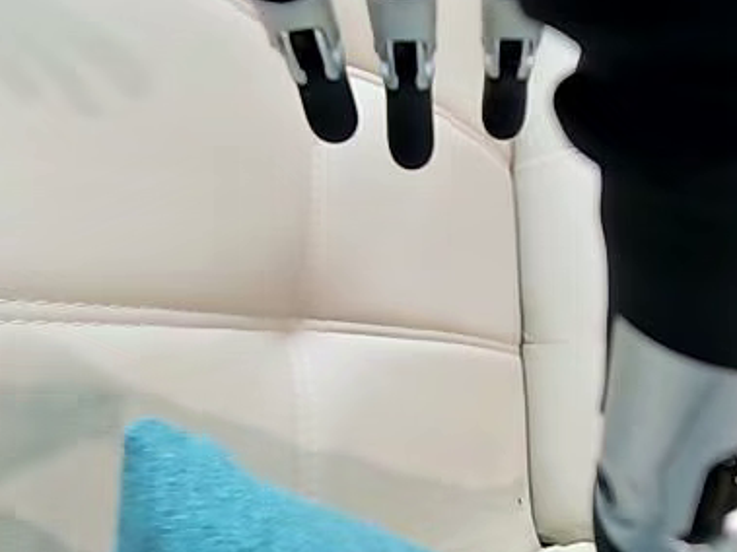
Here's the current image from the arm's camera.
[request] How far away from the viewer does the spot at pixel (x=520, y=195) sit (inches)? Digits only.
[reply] 24.4
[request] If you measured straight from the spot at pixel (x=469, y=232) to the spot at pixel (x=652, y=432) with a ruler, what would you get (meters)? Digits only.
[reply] 0.471
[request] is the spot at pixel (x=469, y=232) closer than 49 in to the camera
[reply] Yes.
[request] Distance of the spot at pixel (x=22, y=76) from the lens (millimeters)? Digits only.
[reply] 275
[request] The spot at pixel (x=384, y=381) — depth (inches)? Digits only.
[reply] 16.6
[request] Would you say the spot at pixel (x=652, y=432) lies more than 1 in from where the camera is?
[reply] Yes.
